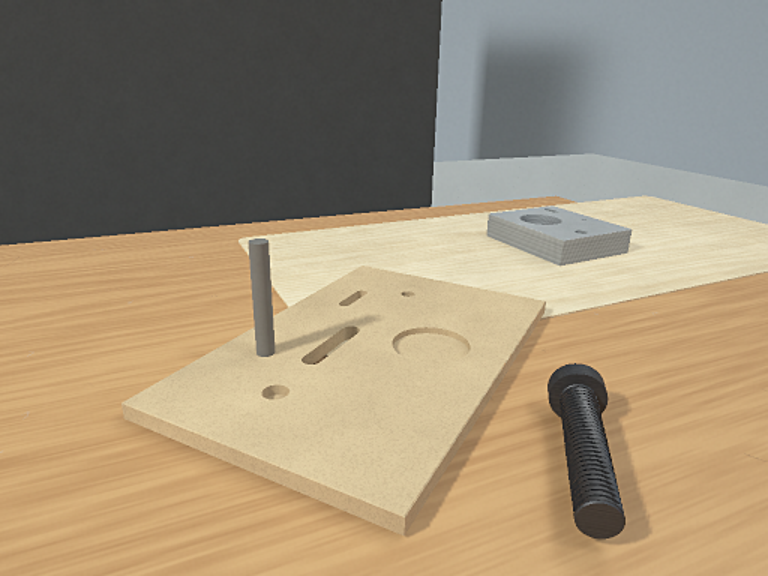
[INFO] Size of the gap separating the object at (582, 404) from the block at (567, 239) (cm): 20.6 cm
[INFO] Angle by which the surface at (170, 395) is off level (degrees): 0°
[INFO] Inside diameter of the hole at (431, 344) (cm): 4.1 cm
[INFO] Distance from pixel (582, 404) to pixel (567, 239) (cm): 23.7 cm
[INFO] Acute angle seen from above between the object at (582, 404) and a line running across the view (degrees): 77°
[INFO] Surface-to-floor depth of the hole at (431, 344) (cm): 0.4 cm
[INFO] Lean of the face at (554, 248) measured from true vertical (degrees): 0°
